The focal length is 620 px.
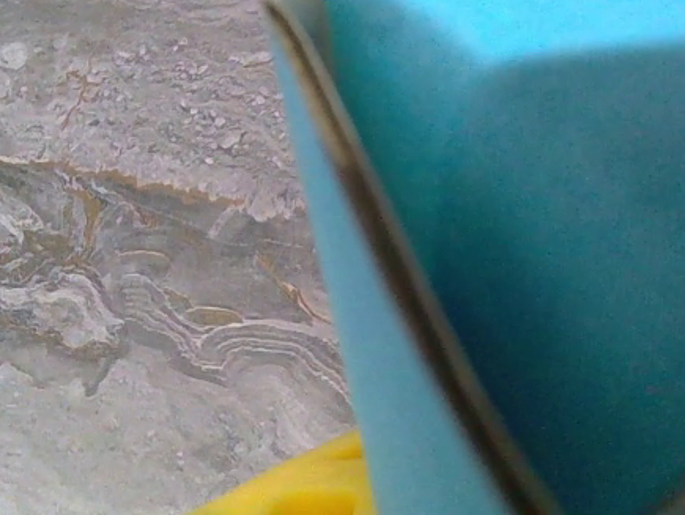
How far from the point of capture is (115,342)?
19.5 centimetres

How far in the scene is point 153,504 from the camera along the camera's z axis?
0.606 feet

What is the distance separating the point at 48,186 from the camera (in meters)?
0.207

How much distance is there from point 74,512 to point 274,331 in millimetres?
76

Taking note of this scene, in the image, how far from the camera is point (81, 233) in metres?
0.202

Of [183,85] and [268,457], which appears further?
[183,85]

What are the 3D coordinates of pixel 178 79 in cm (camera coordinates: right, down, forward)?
(-5.4, -5.9, 20.8)

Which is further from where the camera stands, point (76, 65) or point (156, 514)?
point (76, 65)

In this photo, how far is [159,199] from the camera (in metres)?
0.201

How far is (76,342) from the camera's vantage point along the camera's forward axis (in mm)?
196

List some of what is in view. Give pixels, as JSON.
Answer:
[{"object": "folded cyan panel", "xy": [602, 137]}]

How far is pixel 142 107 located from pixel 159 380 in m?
0.088

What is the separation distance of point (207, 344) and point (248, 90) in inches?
3.22

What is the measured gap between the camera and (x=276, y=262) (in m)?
0.192

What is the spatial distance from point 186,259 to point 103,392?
4.6cm

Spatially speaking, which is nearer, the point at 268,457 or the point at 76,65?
the point at 268,457

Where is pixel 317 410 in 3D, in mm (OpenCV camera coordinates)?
(-7, 44, 183)

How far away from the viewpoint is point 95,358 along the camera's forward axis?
0.195 m
